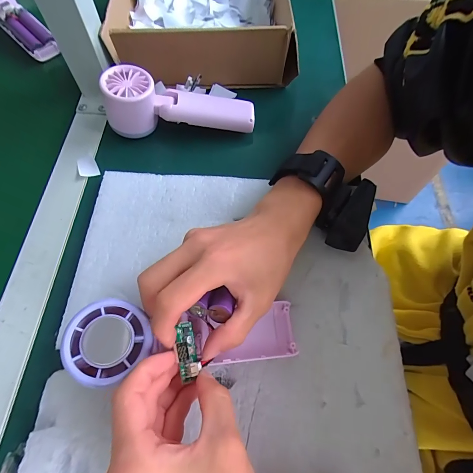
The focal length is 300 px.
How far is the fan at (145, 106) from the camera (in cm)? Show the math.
Edges: (103, 101), (250, 101)
Real span ≈ 16.3 cm
Span in the image = 250 - 103 = 147 px
Depth = focal length × real span / span in the image = 300 × 16.3 / 147 = 33.3 cm
